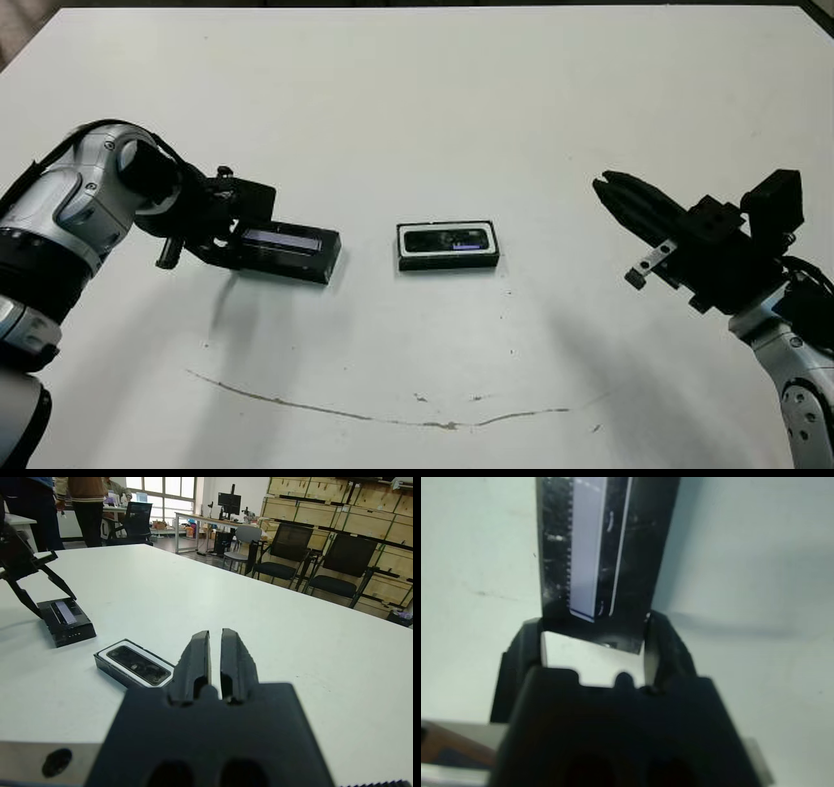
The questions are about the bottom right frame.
the point at (495, 635) z-depth: 0.155 m
the point at (657, 483) compared to the point at (791, 636), nearer: the point at (657, 483)
range to the point at (741, 559): 0.112 m
depth at the point at (573, 596): 0.098 m
the point at (746, 580) z distance from camera: 0.116 m
